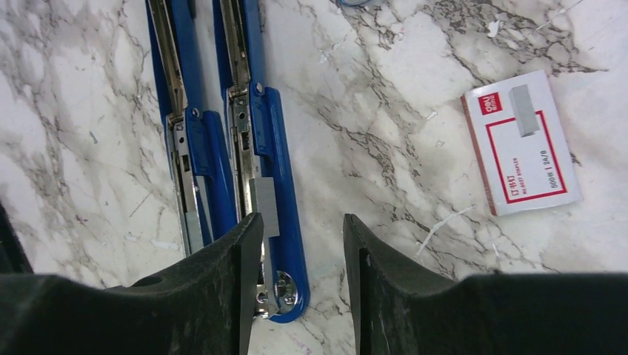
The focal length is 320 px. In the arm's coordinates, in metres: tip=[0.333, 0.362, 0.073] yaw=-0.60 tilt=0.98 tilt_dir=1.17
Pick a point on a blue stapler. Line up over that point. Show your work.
Blue stapler: at (208, 160)
Where the gripper would land: (334, 215)
Error right in the image: about -0.082 m
Error up in the image: about 0.037 m
Image right, in the arm's axes = (cos(yaw), sin(yaw)) = (cos(-0.60), sin(-0.60)) = (0.825, -0.565)
Image up, in the arm's axes = (-sin(yaw), cos(yaw)) = (0.565, 0.825)
Move = error right * image right + error up * image up = -0.082 * (0.825, -0.565) + 0.037 * (0.565, 0.825) = (-0.047, 0.077) m
New position = tip + move = (0.333, 0.362) + (-0.047, 0.077) = (0.286, 0.439) m
Distance to move = sqrt((-0.047)^2 + 0.077^2) = 0.090 m
Lined up already (within 0.02 m)? 0.090 >= 0.02, so no
